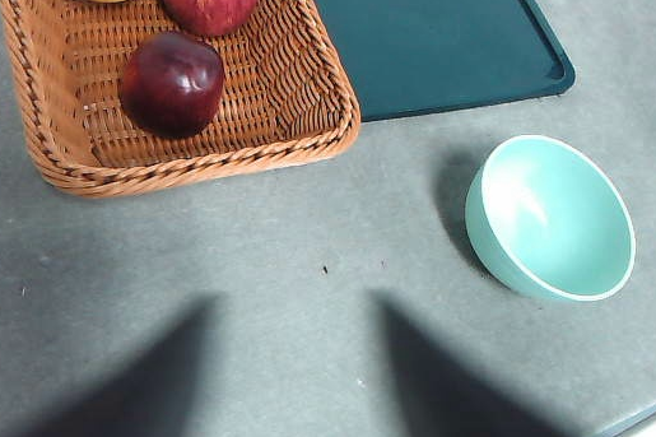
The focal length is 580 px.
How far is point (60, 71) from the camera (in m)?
0.360
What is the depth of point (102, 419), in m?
0.076
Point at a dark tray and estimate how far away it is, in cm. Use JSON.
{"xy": [434, 33], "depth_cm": 51.8}
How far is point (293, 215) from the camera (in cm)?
39.4
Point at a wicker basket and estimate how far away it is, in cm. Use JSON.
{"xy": [288, 112], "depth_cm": 40.8}
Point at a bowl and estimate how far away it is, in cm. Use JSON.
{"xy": [548, 223], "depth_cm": 46.1}
